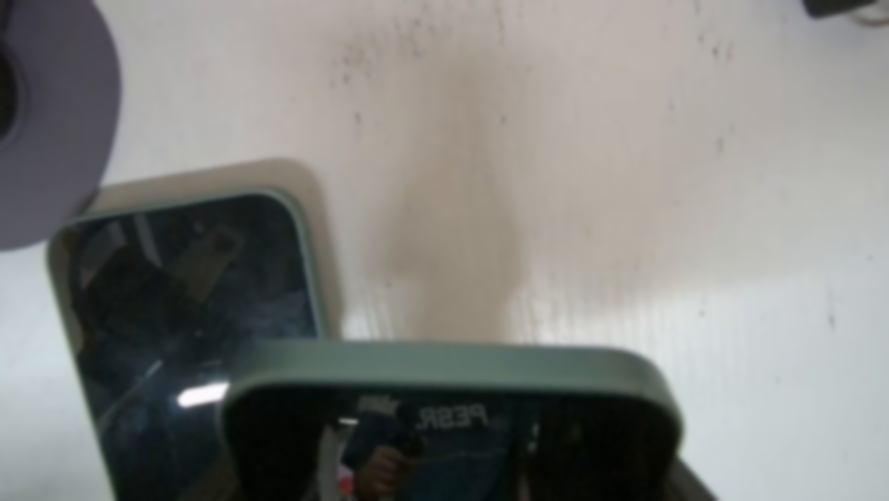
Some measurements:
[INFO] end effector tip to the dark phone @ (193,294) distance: 0.09 m
